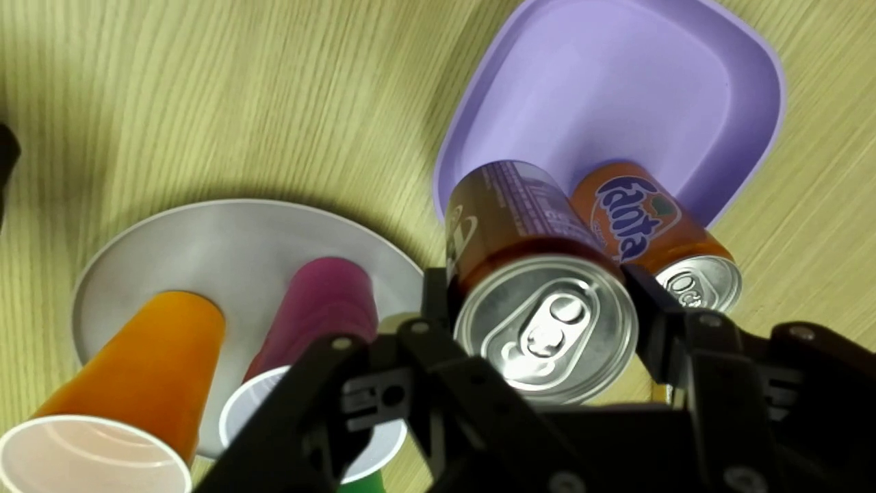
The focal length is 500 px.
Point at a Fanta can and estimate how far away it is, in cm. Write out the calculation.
Pixel: (636, 212)
Edges: (588, 174), (723, 309)
Span in pixels = √((723 − 588)² + (309 − 174)²) = 191 px
Physical span ≈ 11.1 cm
Depth = focal length × physical span ÷ span in pixels = 500 × 11.1 ÷ 191 = 29.1 cm
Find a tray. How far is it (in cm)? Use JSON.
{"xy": [616, 81], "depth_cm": 29.4}
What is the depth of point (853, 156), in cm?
33.9
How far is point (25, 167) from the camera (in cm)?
29.1
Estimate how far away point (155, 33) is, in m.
0.259
